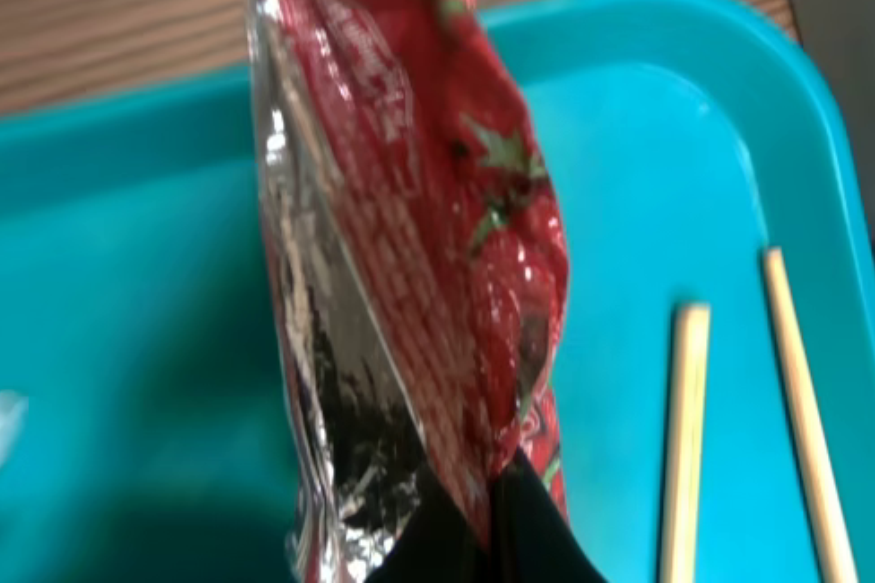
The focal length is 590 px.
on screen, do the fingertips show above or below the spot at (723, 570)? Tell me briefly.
In the frame, the fingertips are above the spot at (723, 570).

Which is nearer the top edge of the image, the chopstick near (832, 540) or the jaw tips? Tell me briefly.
The jaw tips are closer to the top edge than the chopstick near (832, 540).

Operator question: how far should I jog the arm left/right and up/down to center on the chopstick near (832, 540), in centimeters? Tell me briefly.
9.0 centimeters to the right and 5.9 centimeters down, then it's aligned.

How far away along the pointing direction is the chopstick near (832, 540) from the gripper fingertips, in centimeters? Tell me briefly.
About 3.2 centimeters along the axis.

